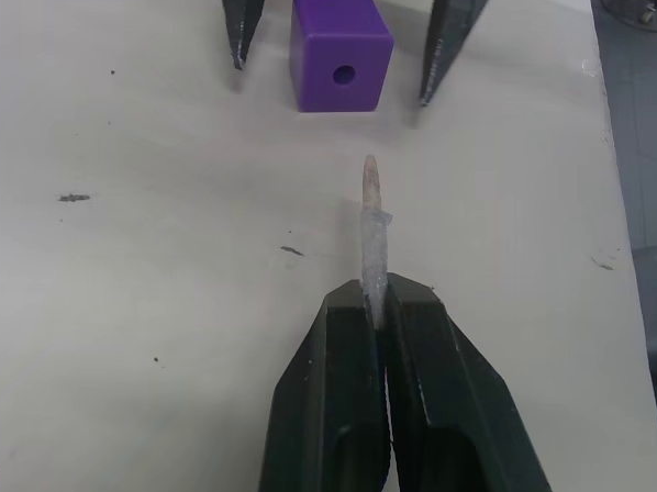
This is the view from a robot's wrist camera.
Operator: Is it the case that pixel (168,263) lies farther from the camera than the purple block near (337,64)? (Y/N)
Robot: N
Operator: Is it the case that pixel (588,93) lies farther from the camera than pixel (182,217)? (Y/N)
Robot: Y
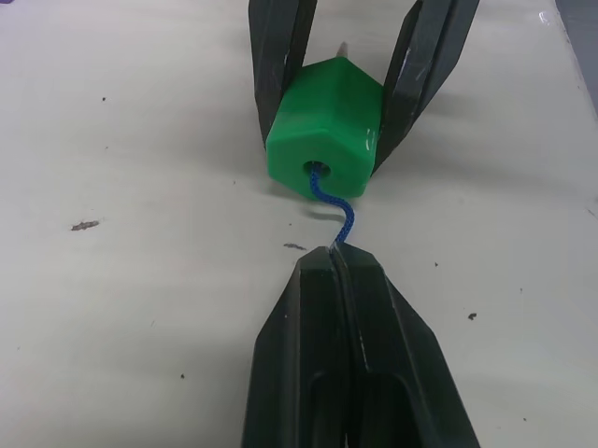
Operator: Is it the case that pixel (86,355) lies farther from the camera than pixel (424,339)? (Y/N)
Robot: Y
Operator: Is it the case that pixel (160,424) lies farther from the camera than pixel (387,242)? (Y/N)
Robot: N
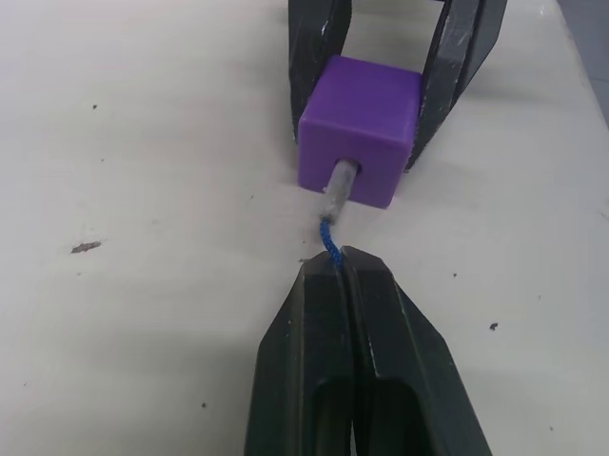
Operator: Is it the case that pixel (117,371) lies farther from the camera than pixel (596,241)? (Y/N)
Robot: N
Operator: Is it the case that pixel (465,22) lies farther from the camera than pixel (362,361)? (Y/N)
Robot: Y
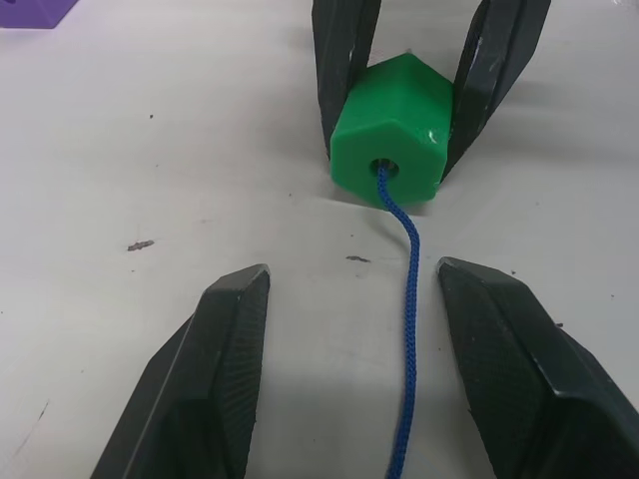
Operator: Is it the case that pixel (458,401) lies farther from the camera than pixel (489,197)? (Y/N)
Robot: N
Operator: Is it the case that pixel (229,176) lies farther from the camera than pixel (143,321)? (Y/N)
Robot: Y
